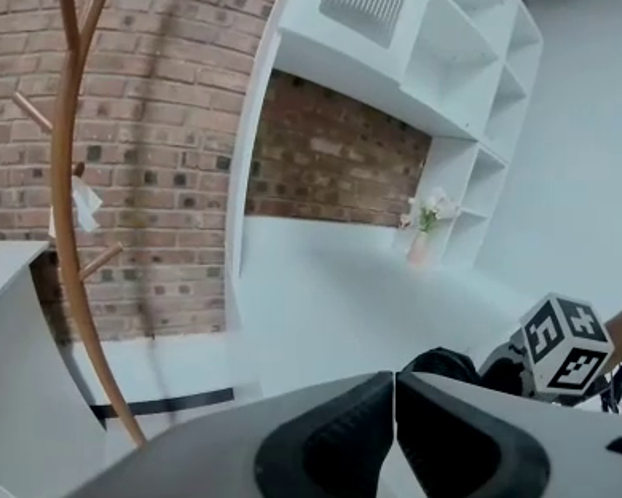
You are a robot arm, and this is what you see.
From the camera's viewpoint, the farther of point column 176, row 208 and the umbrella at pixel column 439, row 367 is point column 176, row 208.
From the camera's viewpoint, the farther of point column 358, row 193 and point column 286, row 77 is point column 358, row 193.
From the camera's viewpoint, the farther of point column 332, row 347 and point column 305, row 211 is point column 305, row 211.
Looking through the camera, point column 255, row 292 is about 52.1 centimeters away.
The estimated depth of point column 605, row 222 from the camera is 53.9 centimeters.
